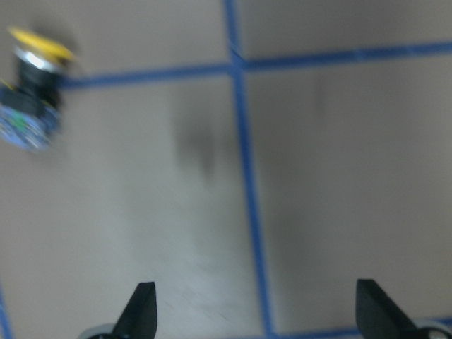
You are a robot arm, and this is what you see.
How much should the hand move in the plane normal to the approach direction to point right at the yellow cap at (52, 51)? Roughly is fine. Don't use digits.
Left: one hundred forty millimetres; up: one hundred thirty-four millimetres.
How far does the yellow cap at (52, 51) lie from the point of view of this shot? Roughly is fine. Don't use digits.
Two hundred thirty-six millimetres.
